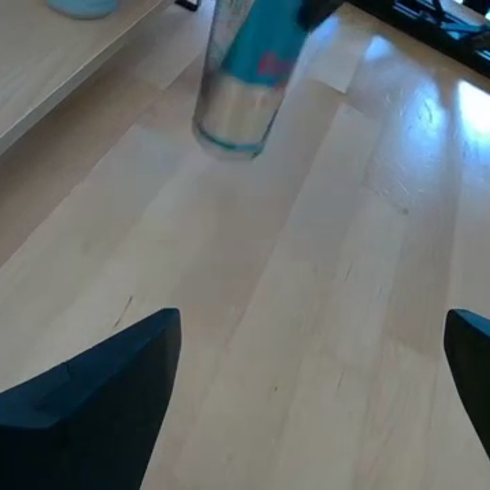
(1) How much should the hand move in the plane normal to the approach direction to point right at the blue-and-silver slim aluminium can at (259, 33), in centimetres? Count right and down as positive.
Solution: [-1.7, -8.3]
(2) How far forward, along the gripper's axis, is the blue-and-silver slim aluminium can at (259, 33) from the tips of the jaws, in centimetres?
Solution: 15.5
